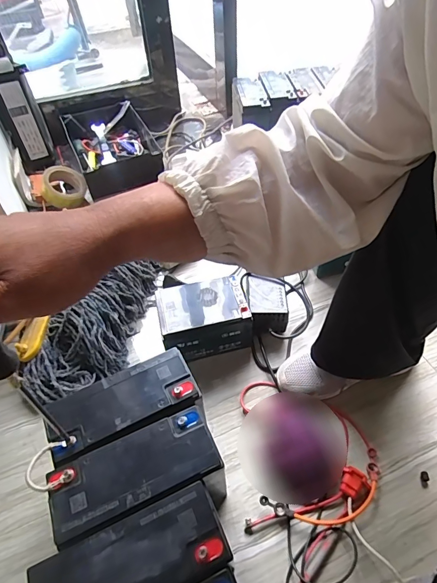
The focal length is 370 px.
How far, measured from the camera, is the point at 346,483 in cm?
50.3

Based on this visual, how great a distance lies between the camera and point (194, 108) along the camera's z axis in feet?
4.311

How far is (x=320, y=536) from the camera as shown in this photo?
47.9 cm

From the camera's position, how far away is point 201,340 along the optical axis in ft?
2.015

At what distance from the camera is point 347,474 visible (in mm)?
508

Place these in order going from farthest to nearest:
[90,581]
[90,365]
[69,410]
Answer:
[90,365]
[69,410]
[90,581]

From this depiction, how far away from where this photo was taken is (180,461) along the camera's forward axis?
1.283ft

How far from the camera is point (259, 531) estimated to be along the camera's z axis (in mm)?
487

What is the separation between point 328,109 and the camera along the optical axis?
0.276 m

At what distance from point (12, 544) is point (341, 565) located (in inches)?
17.15

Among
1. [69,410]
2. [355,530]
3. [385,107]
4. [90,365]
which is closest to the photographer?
[385,107]

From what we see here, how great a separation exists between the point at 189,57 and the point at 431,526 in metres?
1.929

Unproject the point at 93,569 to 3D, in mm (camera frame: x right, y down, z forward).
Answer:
(-114, 253, 334)

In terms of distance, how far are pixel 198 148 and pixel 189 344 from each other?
0.712 meters

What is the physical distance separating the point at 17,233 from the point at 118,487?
28.4cm

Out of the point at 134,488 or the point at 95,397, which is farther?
the point at 95,397

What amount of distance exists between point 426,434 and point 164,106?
1.268 metres

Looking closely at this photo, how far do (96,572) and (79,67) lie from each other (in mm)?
2429

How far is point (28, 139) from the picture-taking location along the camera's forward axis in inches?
40.41

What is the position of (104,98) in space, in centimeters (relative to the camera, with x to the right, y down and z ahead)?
(-35.9, -61.0, 117.1)

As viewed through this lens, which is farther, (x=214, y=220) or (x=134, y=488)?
(x=134, y=488)

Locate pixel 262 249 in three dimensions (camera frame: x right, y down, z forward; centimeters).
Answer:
(3.4, -3.2, 28.1)

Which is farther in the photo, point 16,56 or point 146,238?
point 16,56
